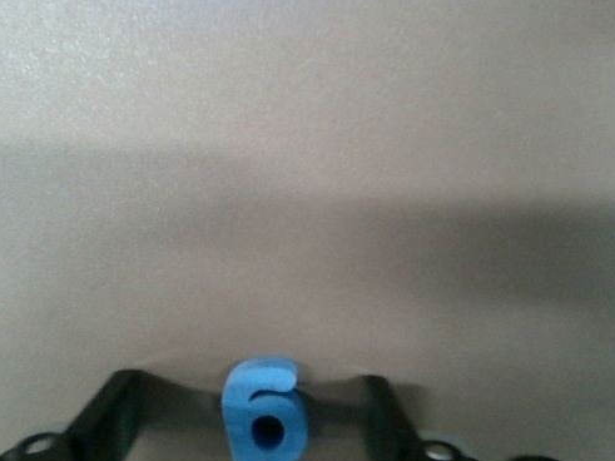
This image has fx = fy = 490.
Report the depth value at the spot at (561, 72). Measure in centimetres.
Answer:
roughly 13.1 cm
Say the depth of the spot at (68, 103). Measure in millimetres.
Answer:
roughly 129 mm
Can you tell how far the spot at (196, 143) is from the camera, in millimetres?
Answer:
roughly 132 mm
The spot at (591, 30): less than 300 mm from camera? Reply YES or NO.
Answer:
YES
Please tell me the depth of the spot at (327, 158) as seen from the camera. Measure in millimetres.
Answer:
roughly 134 mm
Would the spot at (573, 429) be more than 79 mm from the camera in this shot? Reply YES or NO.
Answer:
YES
